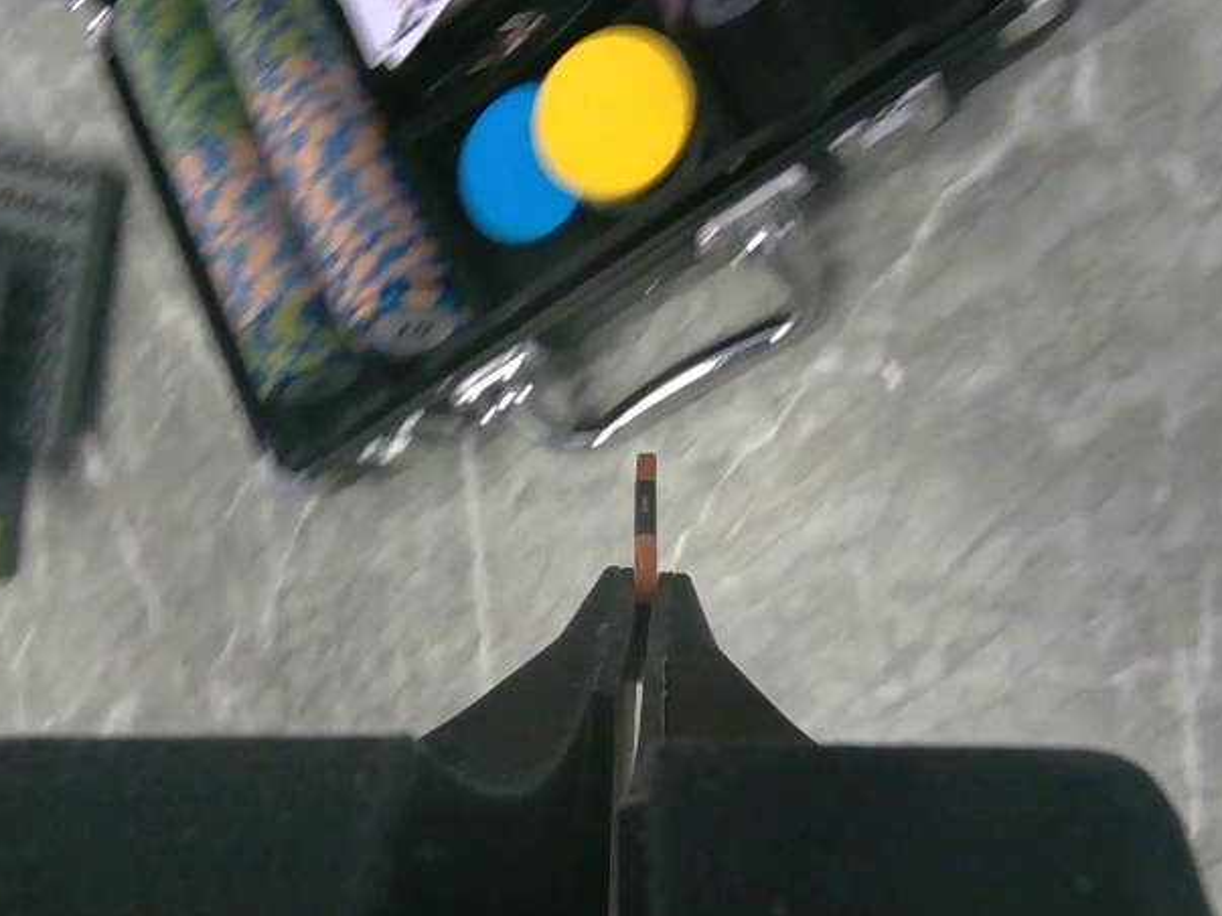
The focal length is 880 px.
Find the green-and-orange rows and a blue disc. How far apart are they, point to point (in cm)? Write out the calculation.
Green-and-orange rows: pixel (313, 199), depth: about 28.5 cm
Blue disc: pixel (507, 167), depth: about 29.3 cm
Gap across the image: about 6.3 cm
Depth gap = 29.3 - 28.5 = 0.8 cm
Straight-line distance = sqrt(gap across the image^2 + depth gap^2) = sqrt(6.3^2 + 0.8^2) = 6.4 cm
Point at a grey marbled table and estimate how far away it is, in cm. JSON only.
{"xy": [1103, 402], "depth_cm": 24.1}
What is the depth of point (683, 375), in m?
0.28
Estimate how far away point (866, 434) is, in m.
0.27
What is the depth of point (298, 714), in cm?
36.5
